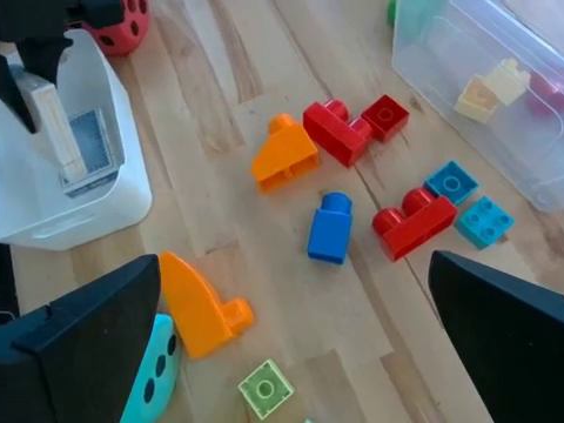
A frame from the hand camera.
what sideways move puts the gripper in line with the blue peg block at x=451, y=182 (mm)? 151mm to the right
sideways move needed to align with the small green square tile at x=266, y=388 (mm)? 12mm to the left
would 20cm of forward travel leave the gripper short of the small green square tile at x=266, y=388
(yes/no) no
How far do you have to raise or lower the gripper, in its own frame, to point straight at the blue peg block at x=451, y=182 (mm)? 40mm down
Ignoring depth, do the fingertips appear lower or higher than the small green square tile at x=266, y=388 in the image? higher
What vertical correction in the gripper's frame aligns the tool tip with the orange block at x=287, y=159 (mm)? 24mm down
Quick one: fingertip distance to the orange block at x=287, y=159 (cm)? 25.1cm
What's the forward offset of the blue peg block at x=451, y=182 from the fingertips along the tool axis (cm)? 22.8cm
